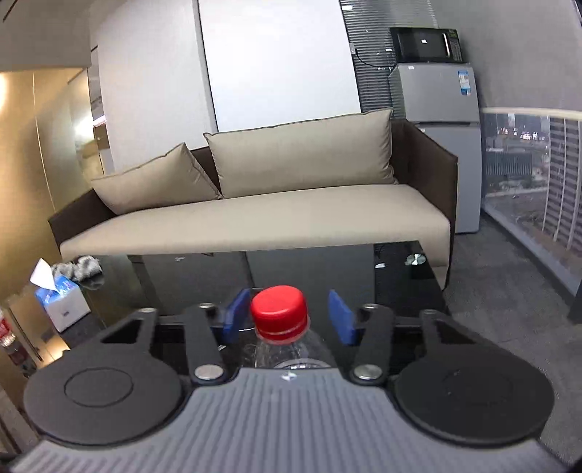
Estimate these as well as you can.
Operator: How far from the camera would you say the cap at [279, 313] is?
Robot: About 0.13 meters.
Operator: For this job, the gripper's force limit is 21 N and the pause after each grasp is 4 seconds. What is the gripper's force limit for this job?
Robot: The gripper's force limit is 21 N.
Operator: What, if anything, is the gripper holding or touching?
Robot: The gripper does not appear to be holding anything, though a bottle stands between its open fingers.
Operator: I'm wondering how far the cap at [279, 313] is from the beige sofa at [255, 204].
Robot: About 1.06 meters.
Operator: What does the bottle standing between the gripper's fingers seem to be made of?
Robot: Clear plastic
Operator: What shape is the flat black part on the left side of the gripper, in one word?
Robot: Round
